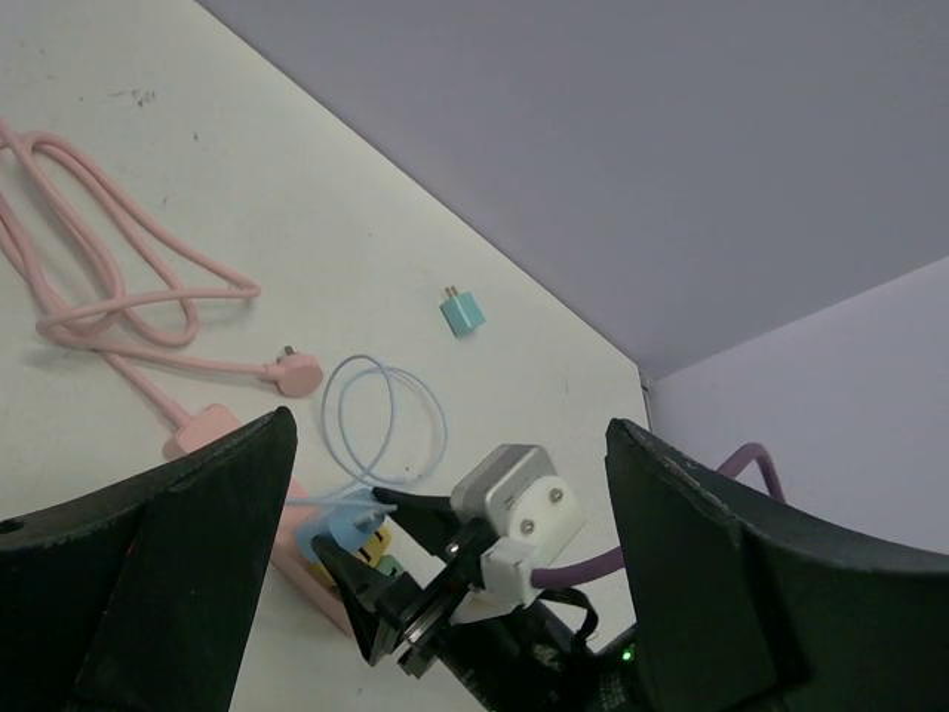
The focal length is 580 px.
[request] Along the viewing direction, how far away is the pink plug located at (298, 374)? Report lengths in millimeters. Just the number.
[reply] 468
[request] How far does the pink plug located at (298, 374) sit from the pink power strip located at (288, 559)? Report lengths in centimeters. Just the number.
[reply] 14.3
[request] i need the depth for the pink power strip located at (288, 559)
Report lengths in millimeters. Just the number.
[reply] 406
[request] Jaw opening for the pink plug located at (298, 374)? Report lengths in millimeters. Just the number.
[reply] 37
